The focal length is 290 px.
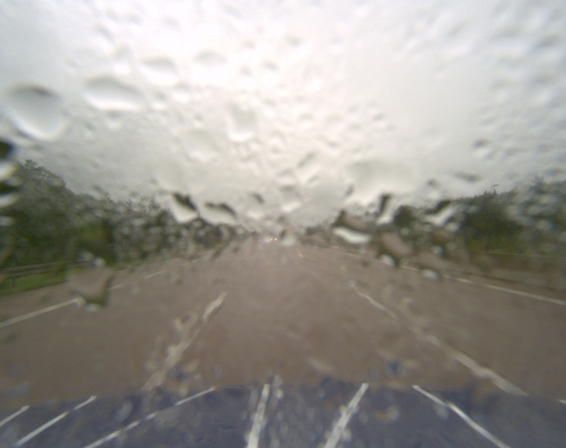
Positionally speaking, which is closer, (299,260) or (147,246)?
(299,260)

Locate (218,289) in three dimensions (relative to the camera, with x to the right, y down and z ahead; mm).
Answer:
(-2106, 2106, 9041)

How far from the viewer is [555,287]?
24.3 ft

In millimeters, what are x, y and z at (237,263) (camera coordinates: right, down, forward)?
(-2959, 2496, 18069)

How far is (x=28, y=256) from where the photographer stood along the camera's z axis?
27.7 meters

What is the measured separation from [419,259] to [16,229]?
37.6 metres

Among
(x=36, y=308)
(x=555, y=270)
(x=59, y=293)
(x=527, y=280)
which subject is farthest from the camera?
(x=59, y=293)

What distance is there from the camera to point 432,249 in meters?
13.4

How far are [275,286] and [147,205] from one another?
199ft

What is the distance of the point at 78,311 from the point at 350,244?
22121 millimetres

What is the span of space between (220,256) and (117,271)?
9.97m

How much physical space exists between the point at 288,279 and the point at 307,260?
8.16m

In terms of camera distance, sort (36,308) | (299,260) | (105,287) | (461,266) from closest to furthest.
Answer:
(36,308) → (105,287) → (461,266) → (299,260)

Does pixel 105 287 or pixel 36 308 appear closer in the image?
pixel 36 308

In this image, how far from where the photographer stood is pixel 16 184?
85.8 feet

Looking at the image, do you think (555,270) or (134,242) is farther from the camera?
(134,242)

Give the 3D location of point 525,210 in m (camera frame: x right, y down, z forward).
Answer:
(48.33, -2.59, 61.15)

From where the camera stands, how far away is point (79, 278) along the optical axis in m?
11.7

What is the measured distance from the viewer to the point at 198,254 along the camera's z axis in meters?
28.3

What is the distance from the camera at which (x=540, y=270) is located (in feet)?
25.9

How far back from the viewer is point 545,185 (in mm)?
62624

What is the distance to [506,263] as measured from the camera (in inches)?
353

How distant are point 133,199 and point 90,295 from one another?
197ft
